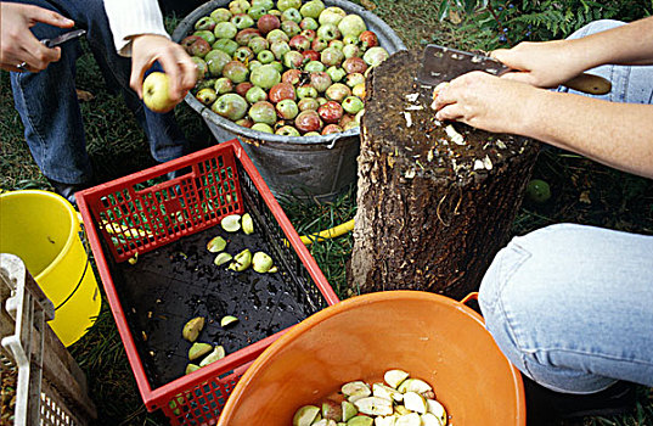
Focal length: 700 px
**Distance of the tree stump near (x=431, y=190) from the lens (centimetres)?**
112.9

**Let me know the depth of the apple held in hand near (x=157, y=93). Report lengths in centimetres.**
116.7

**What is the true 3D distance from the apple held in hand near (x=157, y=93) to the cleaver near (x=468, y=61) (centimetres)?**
54.2

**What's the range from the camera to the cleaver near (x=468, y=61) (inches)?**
49.0

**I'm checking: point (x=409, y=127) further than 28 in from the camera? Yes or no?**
yes

